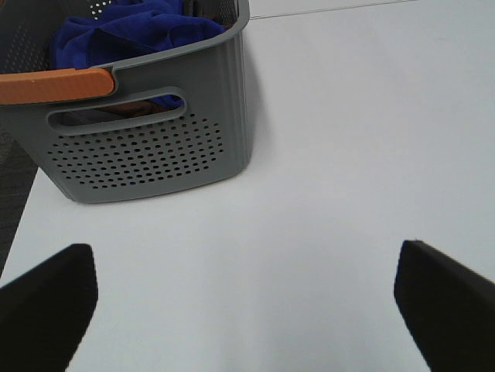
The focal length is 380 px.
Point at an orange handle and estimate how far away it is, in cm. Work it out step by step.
Pixel: (66, 84)
Edge pixels: (55, 69), (57, 100)
Size in the image = sqrt((57 - 55)^2 + (100 - 69)^2) = 31 px
True size: about 2.4 cm
Depth = focal length * true size / size in the image = 380 * 2.4 / 31 = 29.4 cm
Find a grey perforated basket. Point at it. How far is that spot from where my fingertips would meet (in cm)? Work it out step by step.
Where the fingertips would meet: at (245, 269), depth: about 12.1 cm
Grey perforated basket: at (189, 146), depth: about 39.2 cm
Ahead = object depth - fingertip depth = 39.2 - 12.1 = 27.1 cm
Right of the fingertips: about -5.8 cm
Down from the fingertips: about -5.5 cm
Straight-line distance = sqrt(ahead^2 + right^2 + down^2) = sqrt(27.1^2 + (-5.8)^2 + (-5.5)^2) = 28.3 cm
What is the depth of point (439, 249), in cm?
38.3
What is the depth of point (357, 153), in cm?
47.2
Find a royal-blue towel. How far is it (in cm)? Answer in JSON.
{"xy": [131, 29], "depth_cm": 51.0}
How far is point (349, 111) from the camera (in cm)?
52.0
